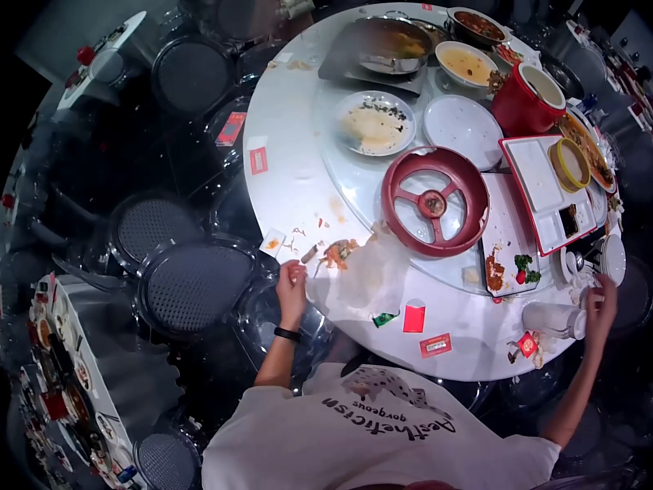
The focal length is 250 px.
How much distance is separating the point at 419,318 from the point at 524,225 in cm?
42.9

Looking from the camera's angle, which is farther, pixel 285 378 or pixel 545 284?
pixel 545 284

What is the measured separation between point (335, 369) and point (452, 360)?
13.46 inches

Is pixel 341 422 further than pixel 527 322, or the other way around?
pixel 527 322

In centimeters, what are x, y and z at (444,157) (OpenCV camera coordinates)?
(32.1, -24.5, 60.4)

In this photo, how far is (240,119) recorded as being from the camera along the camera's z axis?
1.16m

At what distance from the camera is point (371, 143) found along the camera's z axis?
664 mm

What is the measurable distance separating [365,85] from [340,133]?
0.21 m

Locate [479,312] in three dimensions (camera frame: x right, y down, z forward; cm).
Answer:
(43.8, 19.1, 60.2)

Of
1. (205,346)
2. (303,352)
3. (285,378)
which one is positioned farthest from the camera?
(205,346)

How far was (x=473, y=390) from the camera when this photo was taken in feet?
3.30

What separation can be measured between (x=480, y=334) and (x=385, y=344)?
286mm

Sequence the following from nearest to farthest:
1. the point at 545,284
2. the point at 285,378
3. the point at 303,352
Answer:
1. the point at 285,378
2. the point at 545,284
3. the point at 303,352

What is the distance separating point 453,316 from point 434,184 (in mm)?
381

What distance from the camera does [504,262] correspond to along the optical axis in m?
0.57

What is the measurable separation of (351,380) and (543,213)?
64.8 cm

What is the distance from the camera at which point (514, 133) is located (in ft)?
1.91

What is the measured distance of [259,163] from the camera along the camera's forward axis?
75.1 cm

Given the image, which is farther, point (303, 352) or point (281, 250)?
point (303, 352)

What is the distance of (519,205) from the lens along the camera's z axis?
58.0cm

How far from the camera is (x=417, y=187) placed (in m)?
0.67

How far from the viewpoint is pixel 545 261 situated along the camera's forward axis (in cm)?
58.2

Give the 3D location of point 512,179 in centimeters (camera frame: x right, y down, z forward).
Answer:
(56.5, -20.8, 59.3)
